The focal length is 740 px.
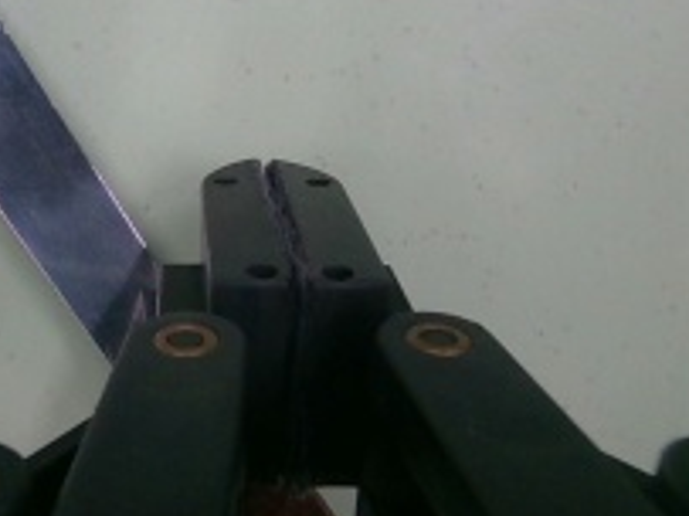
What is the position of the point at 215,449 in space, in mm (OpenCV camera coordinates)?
(-11, 16, 59)

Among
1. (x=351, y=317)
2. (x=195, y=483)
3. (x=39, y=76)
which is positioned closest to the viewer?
(x=195, y=483)

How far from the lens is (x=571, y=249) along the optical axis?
0.132 metres

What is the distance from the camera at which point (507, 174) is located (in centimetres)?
12.9

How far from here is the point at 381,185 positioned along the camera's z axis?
0.121 metres

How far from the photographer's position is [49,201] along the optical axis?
3.98 inches

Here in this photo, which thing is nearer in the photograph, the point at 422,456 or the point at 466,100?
the point at 422,456

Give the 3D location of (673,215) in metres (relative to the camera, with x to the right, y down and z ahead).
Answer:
(0.056, -0.007, 0.139)

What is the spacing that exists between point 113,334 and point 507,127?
0.074 meters

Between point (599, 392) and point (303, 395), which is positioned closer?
point (303, 395)

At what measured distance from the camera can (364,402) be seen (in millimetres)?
84

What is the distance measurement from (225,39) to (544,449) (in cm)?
7.9

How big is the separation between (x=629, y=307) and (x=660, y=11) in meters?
0.053

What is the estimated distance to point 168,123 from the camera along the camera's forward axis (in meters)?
0.111

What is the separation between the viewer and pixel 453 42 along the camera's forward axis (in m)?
0.128

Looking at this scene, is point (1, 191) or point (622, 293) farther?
point (622, 293)

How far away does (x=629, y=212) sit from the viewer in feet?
0.446

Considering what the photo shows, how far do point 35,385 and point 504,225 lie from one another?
79 millimetres

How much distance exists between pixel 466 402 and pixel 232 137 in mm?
61

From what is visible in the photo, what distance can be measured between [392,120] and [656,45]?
5.2 cm

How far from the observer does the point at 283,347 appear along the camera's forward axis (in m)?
0.081

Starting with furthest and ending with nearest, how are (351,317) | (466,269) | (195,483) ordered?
(466,269), (351,317), (195,483)

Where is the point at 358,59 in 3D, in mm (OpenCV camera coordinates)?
(2, -32, 122)
